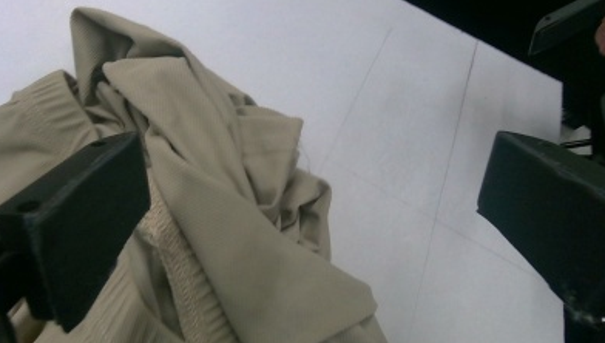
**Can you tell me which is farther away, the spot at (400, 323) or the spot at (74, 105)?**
The spot at (400, 323)

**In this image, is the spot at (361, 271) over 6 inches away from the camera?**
Yes

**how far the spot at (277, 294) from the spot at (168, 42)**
Approx. 4.8 inches

